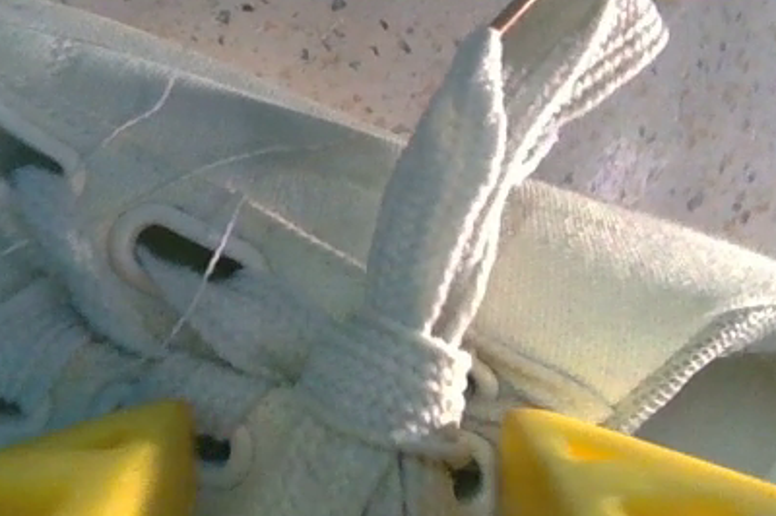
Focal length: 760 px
Question: Which side of the image centre is crowded by the sneaker, right or left? Return JSON.
Answer: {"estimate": "left"}

Question: To bring the sneaker horizontally closer to the knot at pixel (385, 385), is moving it leftward in the image the wrong way? Return JSON.
Answer: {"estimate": "yes"}

Question: If this photo were flipped upside down, would the sneaker appear below the knot? Return JSON.
Answer: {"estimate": "yes"}

